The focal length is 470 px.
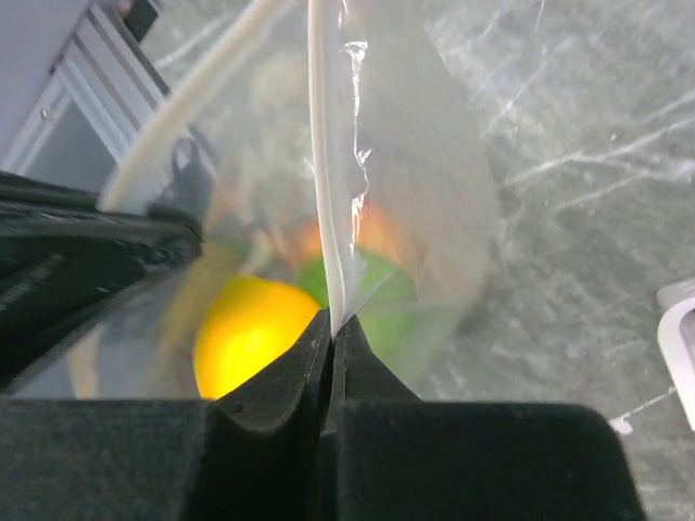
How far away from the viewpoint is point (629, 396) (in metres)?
0.318

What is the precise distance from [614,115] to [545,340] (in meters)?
0.158

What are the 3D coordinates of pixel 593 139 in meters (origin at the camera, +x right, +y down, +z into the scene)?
(0.163, -0.080, 0.307)

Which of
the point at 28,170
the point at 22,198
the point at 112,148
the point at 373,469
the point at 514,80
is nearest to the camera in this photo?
the point at 373,469

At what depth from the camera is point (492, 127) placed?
332 millimetres

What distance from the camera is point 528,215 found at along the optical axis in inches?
12.98

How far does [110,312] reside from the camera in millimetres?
145

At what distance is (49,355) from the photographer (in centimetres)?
13.8

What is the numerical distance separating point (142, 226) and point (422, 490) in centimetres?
12.7

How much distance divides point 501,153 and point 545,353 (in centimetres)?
14.7

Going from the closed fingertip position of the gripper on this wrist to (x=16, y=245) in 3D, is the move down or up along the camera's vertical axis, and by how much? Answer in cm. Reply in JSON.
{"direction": "up", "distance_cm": 2.2}

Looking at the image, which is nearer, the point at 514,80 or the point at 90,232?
the point at 90,232

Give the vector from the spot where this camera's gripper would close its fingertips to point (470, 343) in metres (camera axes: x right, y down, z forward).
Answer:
(0.097, 0.045, 0.209)

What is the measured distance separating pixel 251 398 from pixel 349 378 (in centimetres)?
1.9

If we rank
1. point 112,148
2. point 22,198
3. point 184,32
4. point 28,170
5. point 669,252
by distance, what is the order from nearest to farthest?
point 22,198, point 669,252, point 184,32, point 112,148, point 28,170

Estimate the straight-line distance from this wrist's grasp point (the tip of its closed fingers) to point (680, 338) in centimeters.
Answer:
18.8

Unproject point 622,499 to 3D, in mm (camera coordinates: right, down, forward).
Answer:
(17, 15, 29)

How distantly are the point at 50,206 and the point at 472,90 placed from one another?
0.944ft

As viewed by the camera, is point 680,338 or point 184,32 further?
point 184,32

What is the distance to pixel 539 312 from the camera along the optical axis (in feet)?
1.098

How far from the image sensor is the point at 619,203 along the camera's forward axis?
0.305 metres

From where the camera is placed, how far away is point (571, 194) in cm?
31.7

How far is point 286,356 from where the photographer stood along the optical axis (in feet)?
0.329

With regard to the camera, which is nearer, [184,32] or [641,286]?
[641,286]

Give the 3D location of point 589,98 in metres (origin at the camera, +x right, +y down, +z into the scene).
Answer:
(0.159, -0.107, 0.305)

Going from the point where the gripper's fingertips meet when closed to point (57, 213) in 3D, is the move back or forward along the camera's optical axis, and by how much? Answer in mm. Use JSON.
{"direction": "back", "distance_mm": 24}

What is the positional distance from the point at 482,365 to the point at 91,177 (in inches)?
17.09
